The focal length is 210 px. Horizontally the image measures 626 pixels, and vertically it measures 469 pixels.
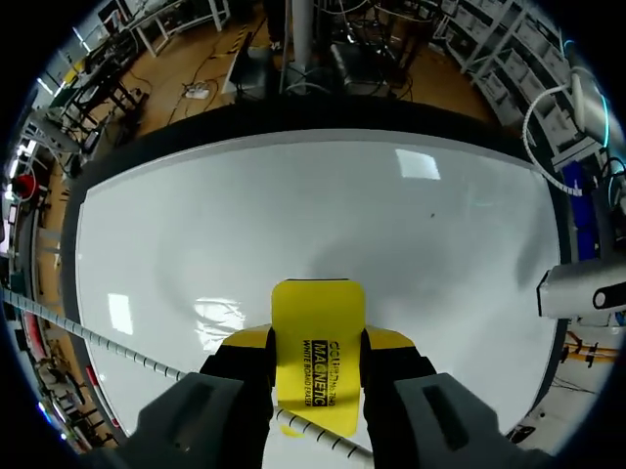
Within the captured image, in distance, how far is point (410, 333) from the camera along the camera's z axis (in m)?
0.165

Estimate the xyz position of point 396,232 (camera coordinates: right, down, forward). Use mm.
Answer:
(71, -7, 179)

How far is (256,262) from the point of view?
0.556 feet

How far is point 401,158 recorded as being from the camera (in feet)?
0.626

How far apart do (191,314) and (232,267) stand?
6.5 centimetres

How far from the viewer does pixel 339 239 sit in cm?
17.5

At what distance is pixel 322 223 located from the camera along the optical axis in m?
0.177

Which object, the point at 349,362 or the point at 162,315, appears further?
the point at 162,315

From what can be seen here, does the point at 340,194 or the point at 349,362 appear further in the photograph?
the point at 340,194

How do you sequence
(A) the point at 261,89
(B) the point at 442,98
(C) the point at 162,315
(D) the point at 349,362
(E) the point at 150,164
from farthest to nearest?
(B) the point at 442,98 → (A) the point at 261,89 → (E) the point at 150,164 → (C) the point at 162,315 → (D) the point at 349,362

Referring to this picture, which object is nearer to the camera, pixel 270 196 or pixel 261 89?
pixel 270 196

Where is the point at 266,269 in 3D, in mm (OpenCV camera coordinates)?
(-43, 25, 169)

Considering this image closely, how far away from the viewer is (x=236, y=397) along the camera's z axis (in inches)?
1.74

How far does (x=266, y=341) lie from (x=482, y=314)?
0.766 feet

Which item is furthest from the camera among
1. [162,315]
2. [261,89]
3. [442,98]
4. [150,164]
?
[442,98]

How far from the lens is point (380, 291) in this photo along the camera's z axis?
17.0cm

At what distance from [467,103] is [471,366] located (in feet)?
6.700

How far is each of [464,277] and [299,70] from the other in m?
1.048

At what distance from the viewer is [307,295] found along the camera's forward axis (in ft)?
0.321

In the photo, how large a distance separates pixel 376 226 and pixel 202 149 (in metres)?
0.198

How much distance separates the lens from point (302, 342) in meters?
0.092

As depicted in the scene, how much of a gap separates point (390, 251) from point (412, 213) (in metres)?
0.044

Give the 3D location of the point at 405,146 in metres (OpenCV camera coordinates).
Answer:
(0.095, -0.101, 0.194)
